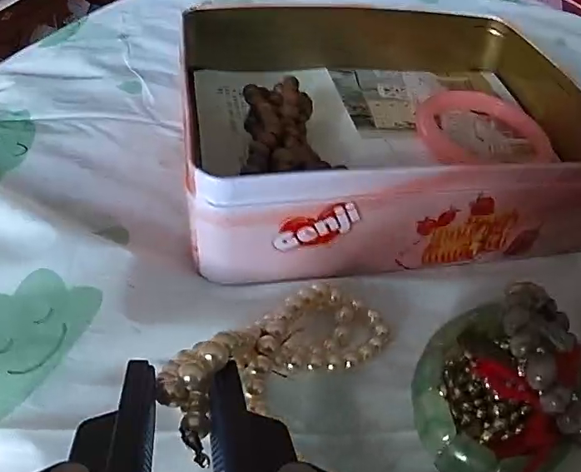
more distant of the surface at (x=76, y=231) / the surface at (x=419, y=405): the surface at (x=76, y=231)
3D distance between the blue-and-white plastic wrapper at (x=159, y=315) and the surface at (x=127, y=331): no blue-and-white plastic wrapper in this image
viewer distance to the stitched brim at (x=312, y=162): no stitched brim in view
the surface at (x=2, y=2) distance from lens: 35.8 inches
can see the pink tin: yep
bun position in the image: bun not visible
